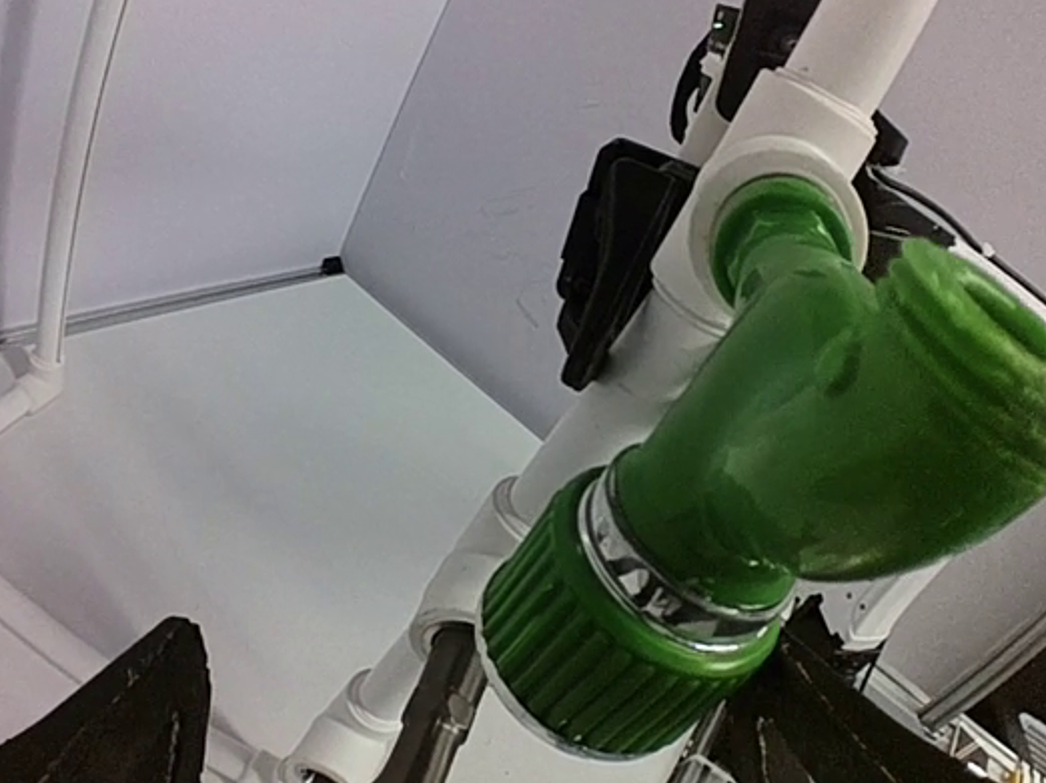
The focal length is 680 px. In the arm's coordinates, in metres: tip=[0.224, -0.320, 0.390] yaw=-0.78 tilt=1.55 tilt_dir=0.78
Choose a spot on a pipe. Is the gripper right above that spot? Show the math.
Pipe: pixel (854, 47)
Where the gripper would land: (475, 655)
Error right in the picture ≈ 0.045 m
Error up in the picture ≈ 0.087 m
Picture right, in the arm's axes = (cos(yaw), sin(yaw)) = (cos(-0.78), sin(-0.78)) = (0.711, -0.703)
Picture up, in the arm's axes = (-sin(yaw), cos(yaw)) = (0.703, 0.711)
Move = error right × picture right + error up × picture up = 0.045 × (0.711, -0.703) + 0.087 × (0.703, 0.711) = (0.093, 0.030) m
New position = tip + move = (0.224, -0.320) + (0.093, 0.030) = (0.317, -0.290) m
Distance to move = √(0.093² + 0.030²) = 0.098 m
Lined up (within 0.02 m)? 0.098 ≥ 0.02, so no
